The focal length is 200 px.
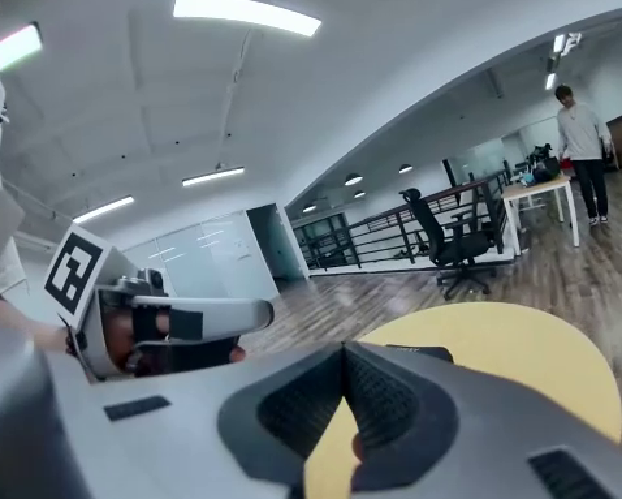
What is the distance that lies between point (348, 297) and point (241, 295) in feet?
8.69

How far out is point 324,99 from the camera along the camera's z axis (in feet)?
9.24

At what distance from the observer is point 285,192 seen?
5.00m

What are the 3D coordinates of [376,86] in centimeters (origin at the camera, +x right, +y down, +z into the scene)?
(83.3, -225.3, 212.8)

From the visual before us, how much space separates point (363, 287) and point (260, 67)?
11.608 feet

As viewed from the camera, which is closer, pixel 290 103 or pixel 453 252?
pixel 453 252

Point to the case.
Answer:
[431, 353]

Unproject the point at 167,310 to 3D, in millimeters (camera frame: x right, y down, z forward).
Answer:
(-113, 47, 138)

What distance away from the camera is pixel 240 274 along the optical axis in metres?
4.48

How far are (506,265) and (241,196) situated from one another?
520.9 cm

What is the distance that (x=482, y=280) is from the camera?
155.3 centimetres

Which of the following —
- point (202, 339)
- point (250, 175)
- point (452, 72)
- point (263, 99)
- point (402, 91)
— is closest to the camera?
point (202, 339)

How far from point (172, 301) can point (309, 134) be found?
422.4 centimetres

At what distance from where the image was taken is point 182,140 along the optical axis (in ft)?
10.12

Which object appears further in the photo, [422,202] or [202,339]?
[422,202]

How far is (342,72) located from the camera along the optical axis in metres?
2.31

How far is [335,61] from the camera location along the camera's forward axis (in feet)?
7.07

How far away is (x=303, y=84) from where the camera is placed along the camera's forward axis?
8.518ft
